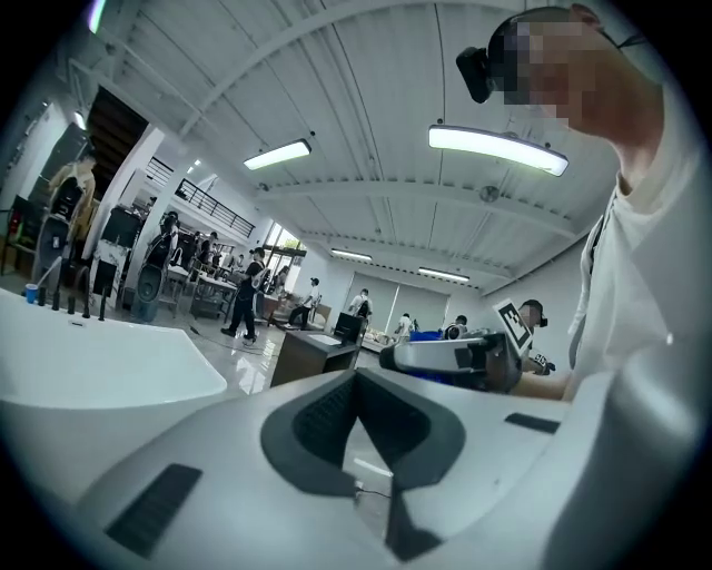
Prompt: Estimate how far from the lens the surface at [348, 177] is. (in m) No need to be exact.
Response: roughly 2.2m

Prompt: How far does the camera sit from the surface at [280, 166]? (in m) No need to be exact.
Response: roughly 2.3m

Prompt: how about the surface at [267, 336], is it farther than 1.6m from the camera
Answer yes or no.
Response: yes

